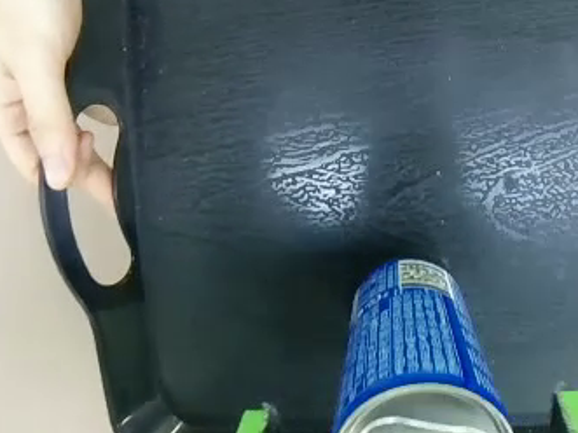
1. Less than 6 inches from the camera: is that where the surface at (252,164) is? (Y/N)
N
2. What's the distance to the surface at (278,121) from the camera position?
11.9 inches from the camera.
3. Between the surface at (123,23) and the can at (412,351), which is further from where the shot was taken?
I think the surface at (123,23).
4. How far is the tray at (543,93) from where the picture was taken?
Approximately 11.0 inches.
